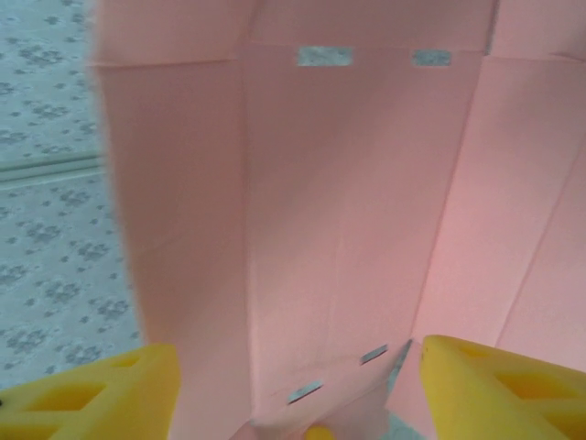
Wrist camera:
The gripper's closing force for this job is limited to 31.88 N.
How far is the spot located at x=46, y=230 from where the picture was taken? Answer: 25.3 inches
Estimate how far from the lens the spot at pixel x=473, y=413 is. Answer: 2.7 inches
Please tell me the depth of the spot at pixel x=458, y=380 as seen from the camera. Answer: 2.9 inches
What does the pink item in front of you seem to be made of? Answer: It seems to be made of thin cardboard or stiff paper.
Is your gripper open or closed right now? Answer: It is open.
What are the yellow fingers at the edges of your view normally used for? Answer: They are normally used for gripping and holding objects.
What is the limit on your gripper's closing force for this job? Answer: The closing force is limited to 31.88 N.
